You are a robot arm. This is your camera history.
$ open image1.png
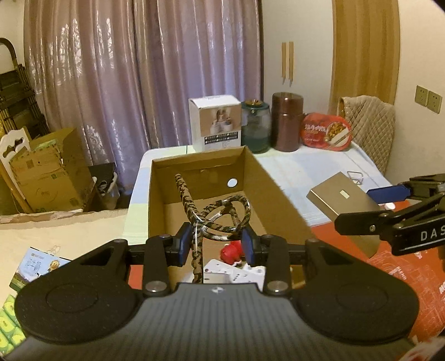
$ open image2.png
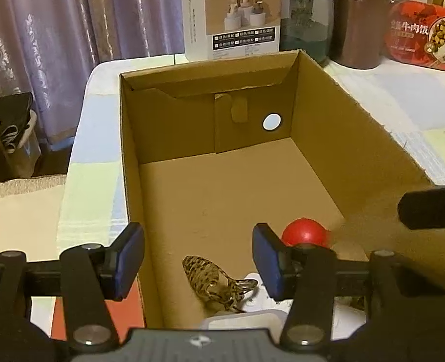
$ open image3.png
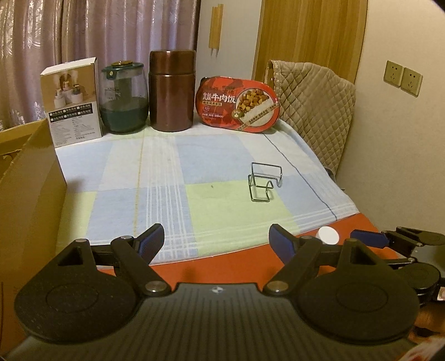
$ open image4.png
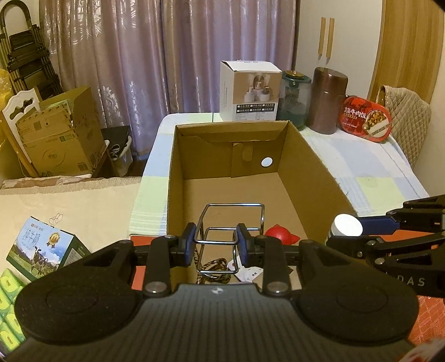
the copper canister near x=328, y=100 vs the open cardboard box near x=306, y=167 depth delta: 8 inches.
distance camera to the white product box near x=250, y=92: 19 inches.
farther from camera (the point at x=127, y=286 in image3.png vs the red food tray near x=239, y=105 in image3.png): The red food tray near x=239, y=105 in image3.png.
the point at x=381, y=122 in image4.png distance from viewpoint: 21 inches.
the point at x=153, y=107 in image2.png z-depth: 16 inches.
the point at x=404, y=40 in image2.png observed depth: 25 inches.
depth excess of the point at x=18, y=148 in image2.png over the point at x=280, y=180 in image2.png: 33 inches.
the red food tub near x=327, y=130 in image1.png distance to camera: 27 inches.
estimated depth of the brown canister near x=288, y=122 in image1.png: 26 inches.
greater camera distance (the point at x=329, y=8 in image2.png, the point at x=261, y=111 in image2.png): The point at x=329, y=8 in image2.png.
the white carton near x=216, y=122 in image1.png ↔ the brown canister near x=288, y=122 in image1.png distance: 10 inches.
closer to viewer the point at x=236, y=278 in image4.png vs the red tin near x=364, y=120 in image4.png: The point at x=236, y=278 in image4.png.
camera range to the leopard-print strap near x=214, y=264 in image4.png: 11 inches.
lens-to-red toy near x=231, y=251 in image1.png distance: 14 inches.
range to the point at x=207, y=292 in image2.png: 12 inches.
